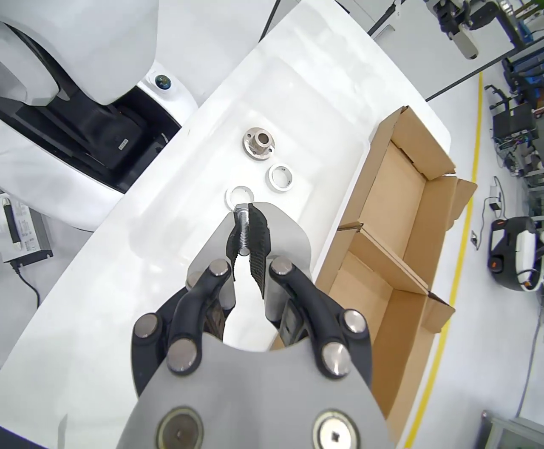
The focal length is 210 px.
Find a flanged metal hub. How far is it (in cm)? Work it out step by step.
Position in the image: (257, 144)
Edges: (244, 134), (272, 152)
Apparent size = sqrt((272 - 244)**2 + (152 - 134)**2) = 33 px
Actual size ~ 5.4 cm
Distance = focal length * actual size / apparent size = 210 * 5.4 / 33 = 34.4 cm
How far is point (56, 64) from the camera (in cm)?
22.5
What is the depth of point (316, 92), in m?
0.408
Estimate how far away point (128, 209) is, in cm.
26.3
